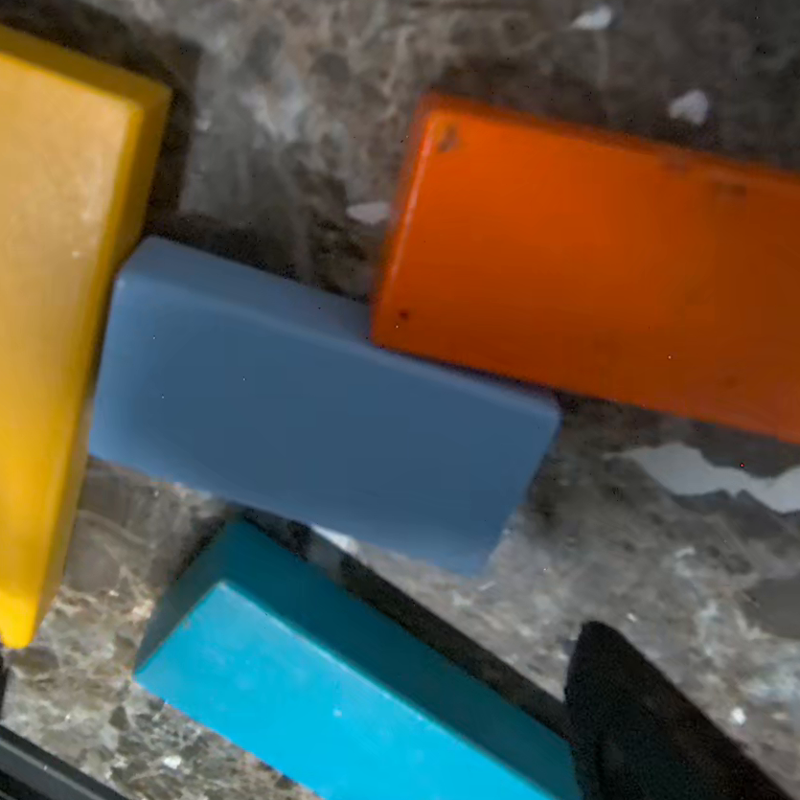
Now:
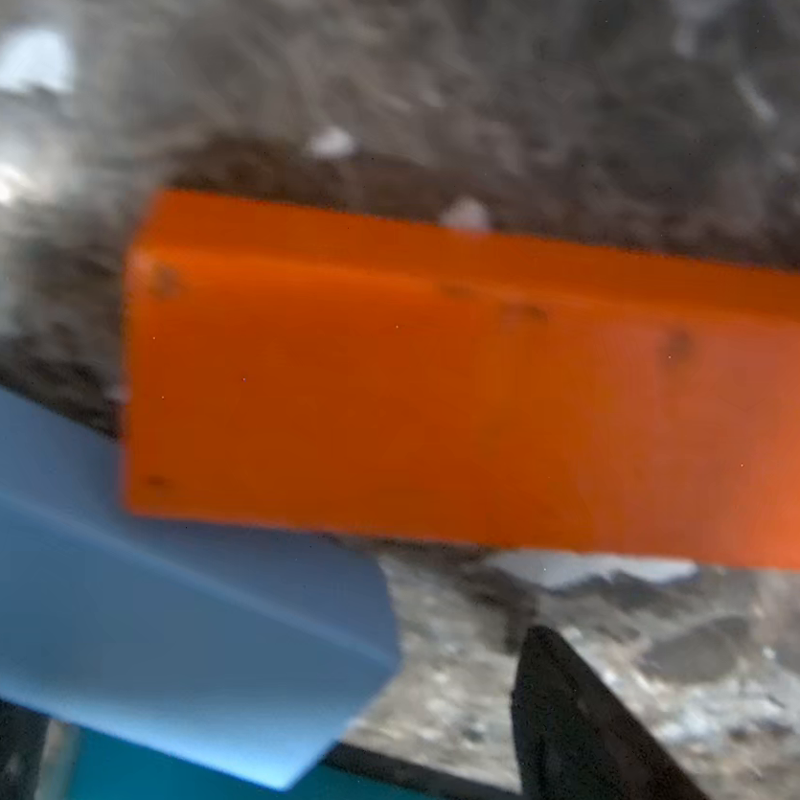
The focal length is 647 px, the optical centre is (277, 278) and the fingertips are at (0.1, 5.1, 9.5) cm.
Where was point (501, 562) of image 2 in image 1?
[639, 457]
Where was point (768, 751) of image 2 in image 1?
out of view
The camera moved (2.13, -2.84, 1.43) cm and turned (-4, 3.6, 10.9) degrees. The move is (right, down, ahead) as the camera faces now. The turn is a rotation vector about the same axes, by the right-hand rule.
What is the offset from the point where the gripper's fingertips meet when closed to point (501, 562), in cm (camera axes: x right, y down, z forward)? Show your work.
Match in image 1: (639, 457)
Lens distortion: small
With the camera's turn undone = (639, 457) rotated by (4, -3.6, -10.9) degrees = (605, 340)
Disparity in y = 340 − 562 = -222 px
Pixels from centre = 340 − 278 = 62 px
Depth = (focal length × move down − pixels from centre × move ahead) / disparity = (647 × (-2.84) − 62 × 1.43) / (-222) = (-1837.48 − 88.66) / (-222) = -1926.14 / (-222) = 8.7 cm
Right of the camera ≈ 3.0 cm
Down from the camera ≈ 3.6 cm
Offset = (right, down, depth) − fingertips = (3.0, 3.6, 8.7) − (0.1, 5.1, 9.5) = (2.9, -1.5, -0.8) cm
If I closed now, would that point be between the fingertips? maybe
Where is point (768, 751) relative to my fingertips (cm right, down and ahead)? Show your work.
Match in image 1: out of view, so can't triangulate
Depth ≈ 11.3 cm
Right of the camera ≈ 8.6 cm
Down from the camera ≈ 7.7 cm
Offset = (right, down, depth) − fingertips = (8.6, 7.7, 11.3) − (0.1, 5.1, 9.5) = (8.5, 2.6, 1.8) cm
If I closed now, would that point be between the fingertips? no
